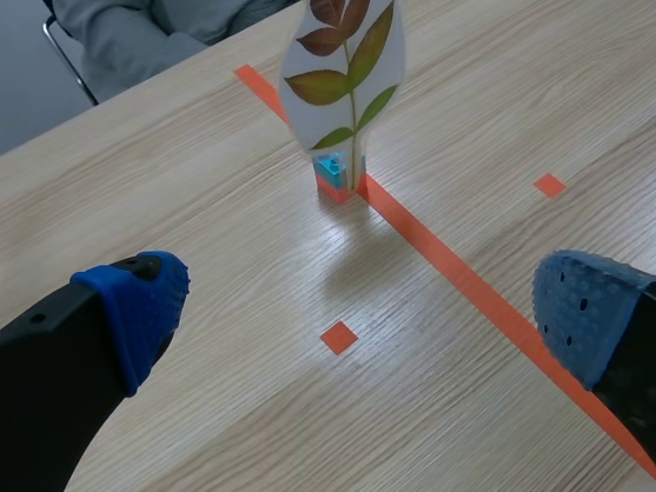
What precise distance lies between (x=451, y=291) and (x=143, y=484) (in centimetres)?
24.8

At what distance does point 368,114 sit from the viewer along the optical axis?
0.327m

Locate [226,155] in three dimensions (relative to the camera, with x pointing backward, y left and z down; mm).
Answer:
(-448, 98, -87)

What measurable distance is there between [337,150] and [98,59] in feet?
1.793

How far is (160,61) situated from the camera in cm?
66.9

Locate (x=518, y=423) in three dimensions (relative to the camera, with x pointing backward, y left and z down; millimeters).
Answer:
(-288, -120, 111)

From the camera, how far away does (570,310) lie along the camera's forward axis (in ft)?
0.317

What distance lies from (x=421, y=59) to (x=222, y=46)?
23.4 centimetres

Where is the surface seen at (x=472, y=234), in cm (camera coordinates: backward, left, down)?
(-36.7, -11.4, -0.9)

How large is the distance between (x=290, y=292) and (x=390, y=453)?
137 mm

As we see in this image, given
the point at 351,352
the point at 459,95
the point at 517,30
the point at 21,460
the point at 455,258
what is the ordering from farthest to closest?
the point at 517,30, the point at 459,95, the point at 455,258, the point at 351,352, the point at 21,460

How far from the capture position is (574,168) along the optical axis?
1.280 ft

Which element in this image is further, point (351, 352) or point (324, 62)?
point (351, 352)

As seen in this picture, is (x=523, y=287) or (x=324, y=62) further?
(x=523, y=287)

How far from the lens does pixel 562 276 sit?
3.90 inches

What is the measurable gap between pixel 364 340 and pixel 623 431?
168 mm

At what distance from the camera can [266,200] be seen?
0.411m

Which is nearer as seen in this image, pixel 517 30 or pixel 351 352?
pixel 351 352

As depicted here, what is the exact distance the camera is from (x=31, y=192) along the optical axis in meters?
0.455

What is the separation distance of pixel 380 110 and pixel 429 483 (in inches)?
9.74

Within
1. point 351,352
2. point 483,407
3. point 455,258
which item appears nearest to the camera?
point 483,407

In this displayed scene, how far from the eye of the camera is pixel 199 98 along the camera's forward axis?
502mm

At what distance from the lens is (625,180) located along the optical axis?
1.238 feet
